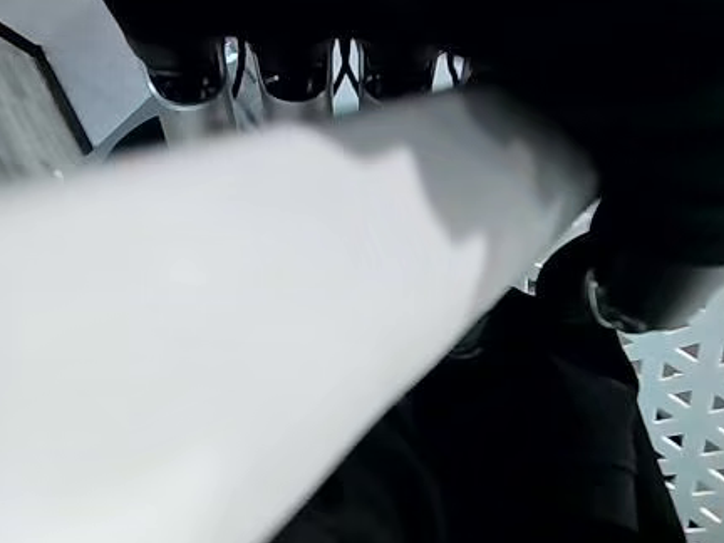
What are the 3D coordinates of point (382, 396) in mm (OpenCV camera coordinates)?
(3, 16, 66)

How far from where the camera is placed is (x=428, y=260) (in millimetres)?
67

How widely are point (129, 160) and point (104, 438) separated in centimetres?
2.7

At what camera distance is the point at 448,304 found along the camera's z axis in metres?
0.07

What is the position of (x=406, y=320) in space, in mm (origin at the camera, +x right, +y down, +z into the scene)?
(5, 6, 65)

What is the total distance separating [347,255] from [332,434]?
2.1 cm

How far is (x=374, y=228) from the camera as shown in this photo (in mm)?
64

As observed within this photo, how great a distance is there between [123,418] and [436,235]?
0.138ft

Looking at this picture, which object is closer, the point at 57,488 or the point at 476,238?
the point at 57,488

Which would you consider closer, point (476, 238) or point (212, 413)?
point (212, 413)

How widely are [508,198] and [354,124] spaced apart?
0.085 feet

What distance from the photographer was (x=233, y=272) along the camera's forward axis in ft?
0.18

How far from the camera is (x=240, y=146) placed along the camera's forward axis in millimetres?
59

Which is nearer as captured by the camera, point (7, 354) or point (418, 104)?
point (7, 354)

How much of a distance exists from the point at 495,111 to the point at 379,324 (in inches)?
1.46

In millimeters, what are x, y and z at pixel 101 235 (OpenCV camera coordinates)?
(-24, -3, 49)

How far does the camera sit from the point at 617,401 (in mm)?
124

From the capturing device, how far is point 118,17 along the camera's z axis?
7.0cm

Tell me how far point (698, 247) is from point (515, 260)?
0.078 feet

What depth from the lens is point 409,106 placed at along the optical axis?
0.235ft

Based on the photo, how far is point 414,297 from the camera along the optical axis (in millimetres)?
65
